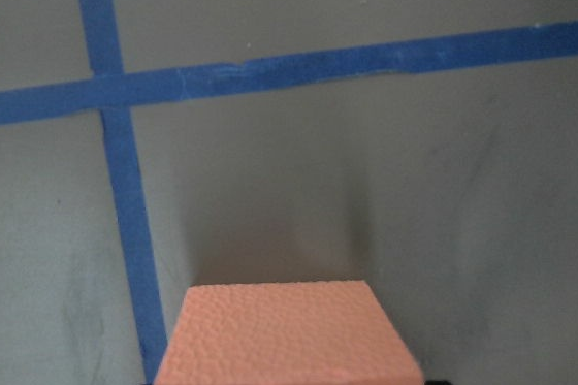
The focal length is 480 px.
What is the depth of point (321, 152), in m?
0.152
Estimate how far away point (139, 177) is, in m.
0.155
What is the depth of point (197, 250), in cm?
16.1
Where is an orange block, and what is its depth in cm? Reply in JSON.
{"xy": [284, 378], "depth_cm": 10.8}
